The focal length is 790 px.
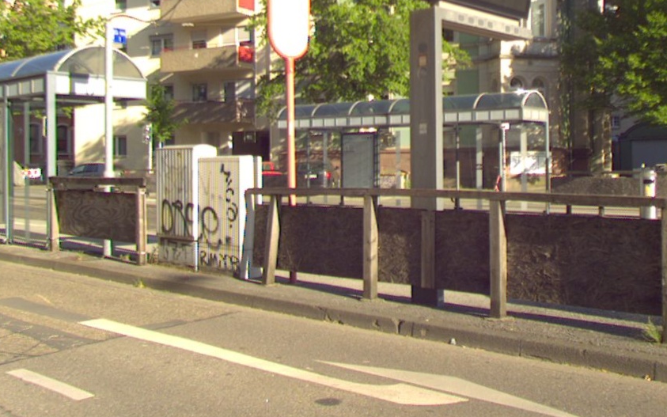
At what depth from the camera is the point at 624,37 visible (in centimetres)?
2956

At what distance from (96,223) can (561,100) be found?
31.7 meters

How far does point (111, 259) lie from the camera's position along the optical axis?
10.8 meters

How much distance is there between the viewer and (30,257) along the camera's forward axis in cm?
1122

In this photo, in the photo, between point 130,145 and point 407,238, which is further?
point 130,145

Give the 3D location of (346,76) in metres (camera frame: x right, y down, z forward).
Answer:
(0.59, -5.40, 32.85)

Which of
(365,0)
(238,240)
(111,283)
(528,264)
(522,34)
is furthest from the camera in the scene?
(365,0)

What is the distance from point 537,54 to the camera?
34.0 metres

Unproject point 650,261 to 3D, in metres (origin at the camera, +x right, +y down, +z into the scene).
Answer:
(2.28, 0.37, 5.60)

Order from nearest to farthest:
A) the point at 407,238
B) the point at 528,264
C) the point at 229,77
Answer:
the point at 528,264
the point at 407,238
the point at 229,77

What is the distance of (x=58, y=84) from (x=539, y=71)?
85.7 ft

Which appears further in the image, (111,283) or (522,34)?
(111,283)

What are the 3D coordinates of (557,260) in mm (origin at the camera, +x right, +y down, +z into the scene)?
(1755, 396, 6138)

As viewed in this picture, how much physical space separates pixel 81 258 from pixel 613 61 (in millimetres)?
24764

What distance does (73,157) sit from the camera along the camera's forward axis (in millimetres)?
62344

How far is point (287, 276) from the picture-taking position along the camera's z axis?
9.06 metres

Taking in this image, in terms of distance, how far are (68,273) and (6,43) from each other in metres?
42.9

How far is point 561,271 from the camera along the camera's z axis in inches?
240

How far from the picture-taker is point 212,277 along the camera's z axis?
9059mm

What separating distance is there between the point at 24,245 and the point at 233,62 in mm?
28455

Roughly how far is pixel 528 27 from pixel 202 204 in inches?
164

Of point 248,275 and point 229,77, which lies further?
point 229,77

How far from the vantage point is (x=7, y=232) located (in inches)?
616
